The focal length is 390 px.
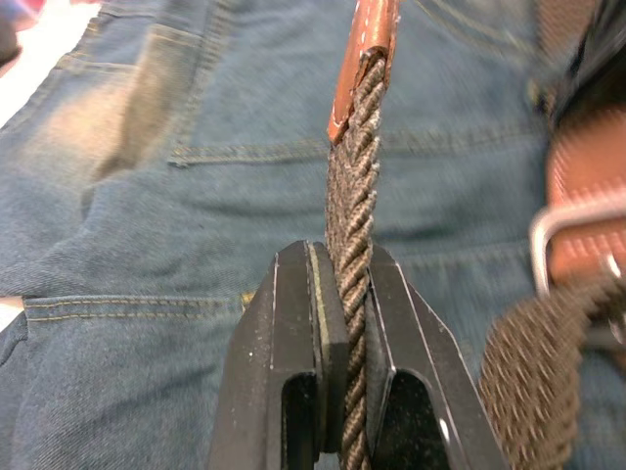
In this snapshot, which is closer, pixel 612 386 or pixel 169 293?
pixel 612 386

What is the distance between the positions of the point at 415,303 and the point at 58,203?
0.283 meters

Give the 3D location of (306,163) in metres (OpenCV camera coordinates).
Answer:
(-0.004, -0.042, 0.227)

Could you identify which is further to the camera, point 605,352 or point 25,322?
point 25,322

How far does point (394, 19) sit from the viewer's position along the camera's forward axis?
84mm

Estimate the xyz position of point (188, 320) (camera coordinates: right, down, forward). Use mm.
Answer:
(-62, 43, 192)

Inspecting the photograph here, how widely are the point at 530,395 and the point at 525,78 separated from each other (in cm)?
15.9

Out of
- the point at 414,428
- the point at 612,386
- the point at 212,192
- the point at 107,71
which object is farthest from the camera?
the point at 107,71

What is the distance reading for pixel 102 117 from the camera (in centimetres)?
31.2

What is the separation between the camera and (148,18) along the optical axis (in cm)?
36.1

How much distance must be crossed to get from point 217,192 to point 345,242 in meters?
0.183

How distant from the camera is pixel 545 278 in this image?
147 millimetres

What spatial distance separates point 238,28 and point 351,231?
0.317 meters

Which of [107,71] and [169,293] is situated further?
[107,71]

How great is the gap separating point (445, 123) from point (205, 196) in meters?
0.148

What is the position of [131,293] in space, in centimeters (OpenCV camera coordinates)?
(-10.0, 3.3, 21.2)

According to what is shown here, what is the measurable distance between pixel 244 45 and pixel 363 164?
28.6 centimetres

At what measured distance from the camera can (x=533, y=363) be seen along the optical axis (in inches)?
4.70

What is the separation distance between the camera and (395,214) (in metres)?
0.186

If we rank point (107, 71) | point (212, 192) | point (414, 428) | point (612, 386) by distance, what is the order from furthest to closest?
point (107, 71), point (212, 192), point (612, 386), point (414, 428)

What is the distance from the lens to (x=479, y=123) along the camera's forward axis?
0.194 metres

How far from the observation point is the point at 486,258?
0.159 meters

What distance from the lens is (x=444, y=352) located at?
0.062 metres
